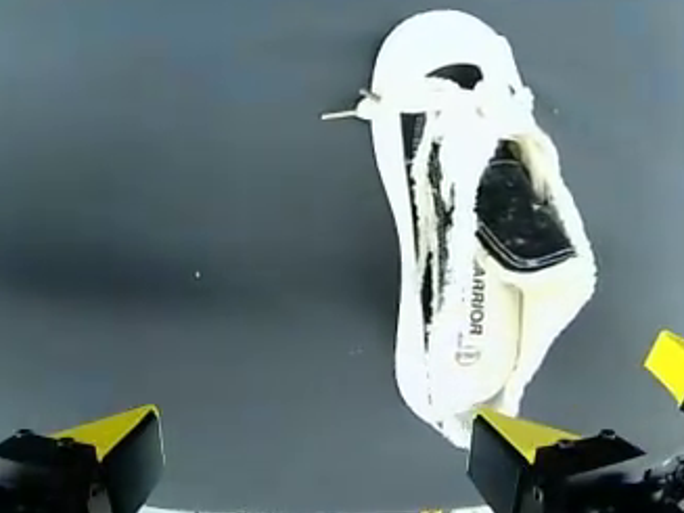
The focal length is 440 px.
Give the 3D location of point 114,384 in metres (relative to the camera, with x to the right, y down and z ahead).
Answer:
(-0.147, 0.083, 0.251)

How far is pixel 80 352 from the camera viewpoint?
245mm

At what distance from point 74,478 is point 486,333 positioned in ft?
0.782

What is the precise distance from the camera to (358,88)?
0.263 m

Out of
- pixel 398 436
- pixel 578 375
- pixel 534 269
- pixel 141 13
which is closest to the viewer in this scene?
pixel 534 269

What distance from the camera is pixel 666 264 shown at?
32.4 cm

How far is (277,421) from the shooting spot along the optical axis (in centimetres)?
27.2

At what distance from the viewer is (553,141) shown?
11.42 inches

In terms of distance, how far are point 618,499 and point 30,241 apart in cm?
31.0

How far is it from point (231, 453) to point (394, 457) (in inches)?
4.47

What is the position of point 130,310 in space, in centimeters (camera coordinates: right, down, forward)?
(-13.0, 3.4, 25.0)

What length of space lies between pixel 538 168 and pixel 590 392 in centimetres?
22.6

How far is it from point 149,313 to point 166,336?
0.018 m

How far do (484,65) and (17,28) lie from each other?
0.999ft

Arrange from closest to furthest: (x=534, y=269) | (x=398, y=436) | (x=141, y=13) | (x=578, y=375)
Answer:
(x=534, y=269), (x=141, y=13), (x=398, y=436), (x=578, y=375)

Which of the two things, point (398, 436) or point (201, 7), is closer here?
point (201, 7)

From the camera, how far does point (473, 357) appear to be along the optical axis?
0.260 meters

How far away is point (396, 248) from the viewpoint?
0.903ft

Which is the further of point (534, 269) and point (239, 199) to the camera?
point (239, 199)

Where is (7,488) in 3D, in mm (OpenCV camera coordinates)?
(-65, 46, 59)

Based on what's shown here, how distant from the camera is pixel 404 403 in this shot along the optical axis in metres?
0.286

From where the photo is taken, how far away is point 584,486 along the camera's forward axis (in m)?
0.068

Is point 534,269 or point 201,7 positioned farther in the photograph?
point 201,7
